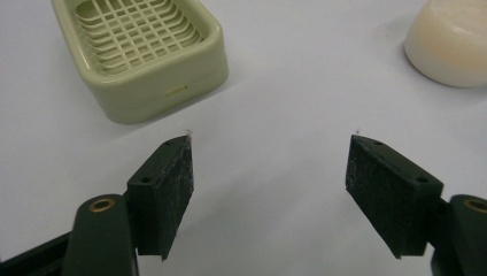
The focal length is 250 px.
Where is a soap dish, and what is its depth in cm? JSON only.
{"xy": [146, 46], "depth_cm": 16.7}
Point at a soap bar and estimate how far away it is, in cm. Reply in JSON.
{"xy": [445, 43], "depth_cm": 15.0}
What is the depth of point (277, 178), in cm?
13.4
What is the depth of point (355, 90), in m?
0.167
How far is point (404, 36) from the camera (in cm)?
19.6
